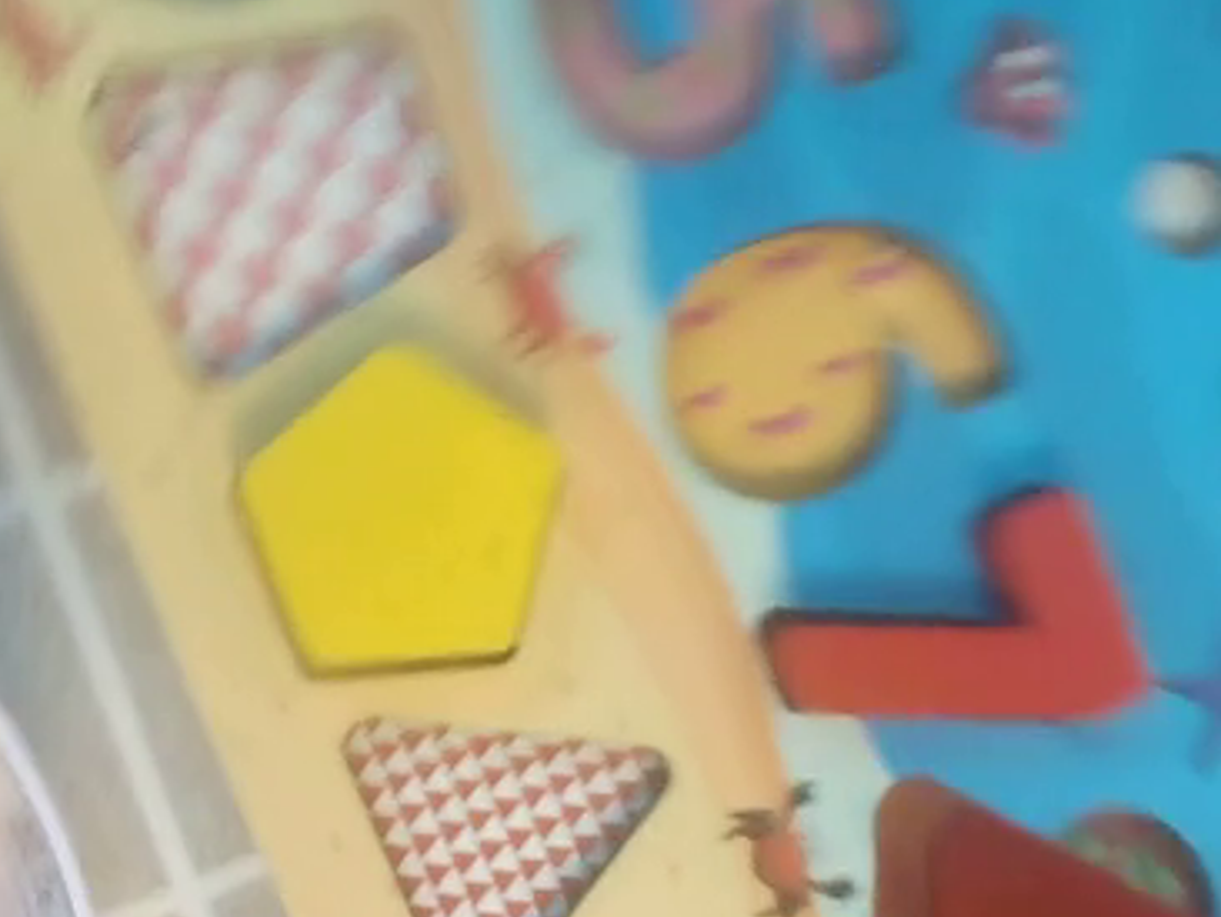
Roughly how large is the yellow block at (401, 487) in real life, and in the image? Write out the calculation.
True size ≈ 3.5 cm
Edge pixels: (389, 348), (417, 663)
Size in the image = √((417 − 389)² + (663 − 348)²) = 316 px
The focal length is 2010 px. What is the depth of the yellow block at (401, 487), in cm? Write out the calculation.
Distance = focal length × true size / size in the image = 2010 × 3.5 / 316 = 22.3 cm
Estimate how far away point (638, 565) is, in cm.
23.1
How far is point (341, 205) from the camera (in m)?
0.23
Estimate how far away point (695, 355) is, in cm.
23.1
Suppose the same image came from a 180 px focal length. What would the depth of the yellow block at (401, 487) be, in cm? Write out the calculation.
Distance = focal length × true size / size in the image = 180 × 3.5 / 316 = 2.0 cm
